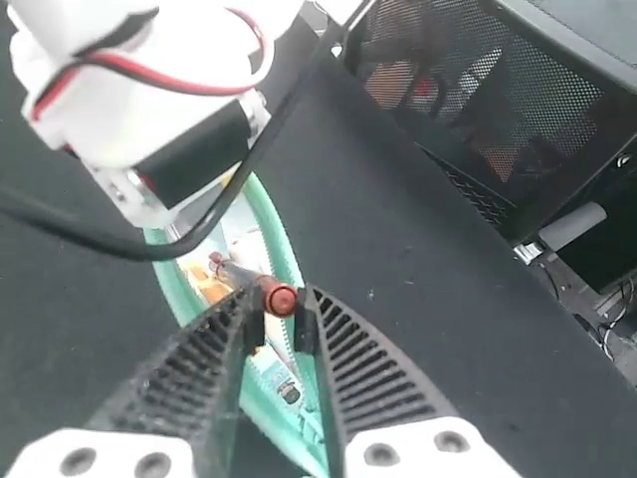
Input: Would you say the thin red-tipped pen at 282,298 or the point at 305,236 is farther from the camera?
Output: The point at 305,236.
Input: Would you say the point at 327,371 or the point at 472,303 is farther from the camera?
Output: The point at 472,303.
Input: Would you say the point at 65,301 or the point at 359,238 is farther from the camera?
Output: The point at 359,238.
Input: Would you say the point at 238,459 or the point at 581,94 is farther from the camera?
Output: The point at 581,94.
